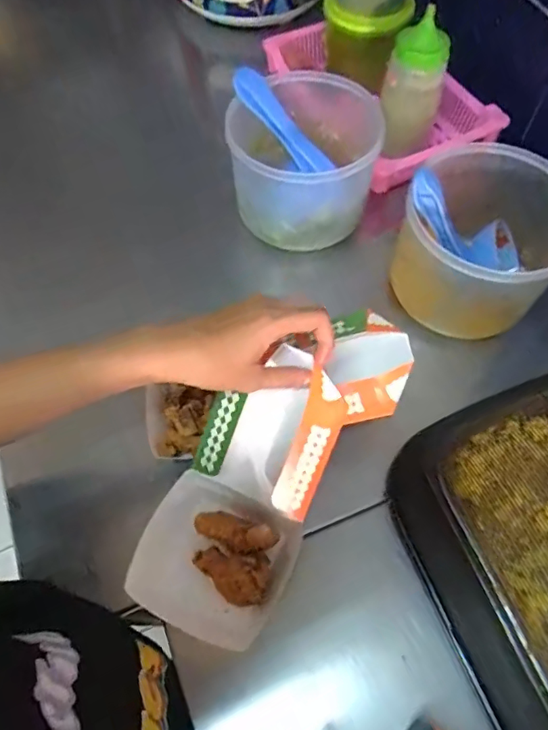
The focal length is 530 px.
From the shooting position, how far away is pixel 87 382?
1.198ft

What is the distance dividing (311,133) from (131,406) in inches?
15.44

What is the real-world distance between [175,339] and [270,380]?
0.259 feet

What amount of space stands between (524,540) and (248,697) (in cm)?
27.0

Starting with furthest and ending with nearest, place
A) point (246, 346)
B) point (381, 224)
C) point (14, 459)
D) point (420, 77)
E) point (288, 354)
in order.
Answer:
point (381, 224)
point (420, 77)
point (14, 459)
point (288, 354)
point (246, 346)

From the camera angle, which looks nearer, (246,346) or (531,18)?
(246,346)

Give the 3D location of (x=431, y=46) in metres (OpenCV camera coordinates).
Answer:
(0.173, -0.351, 0.578)

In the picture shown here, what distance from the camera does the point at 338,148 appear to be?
0.656m

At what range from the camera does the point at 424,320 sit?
595 millimetres

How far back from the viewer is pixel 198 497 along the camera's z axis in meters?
0.462

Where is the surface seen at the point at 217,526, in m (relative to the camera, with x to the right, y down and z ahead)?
(-0.050, 0.143, 0.465)

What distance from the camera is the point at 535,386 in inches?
17.87

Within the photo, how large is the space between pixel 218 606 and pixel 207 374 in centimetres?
21.5

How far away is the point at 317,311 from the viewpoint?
0.391m

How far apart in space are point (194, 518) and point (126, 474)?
0.121m

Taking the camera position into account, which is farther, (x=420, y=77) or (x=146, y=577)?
(x=420, y=77)

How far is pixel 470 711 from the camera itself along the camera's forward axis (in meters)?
0.408

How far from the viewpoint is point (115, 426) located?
54.2 cm

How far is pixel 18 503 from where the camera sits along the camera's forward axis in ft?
1.661

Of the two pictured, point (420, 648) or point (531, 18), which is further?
point (531, 18)

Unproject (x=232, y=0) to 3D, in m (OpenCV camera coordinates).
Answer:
(-0.063, -0.562, 0.809)

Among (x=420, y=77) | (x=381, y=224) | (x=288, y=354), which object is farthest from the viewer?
(x=381, y=224)

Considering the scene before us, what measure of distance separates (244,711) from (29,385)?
316mm
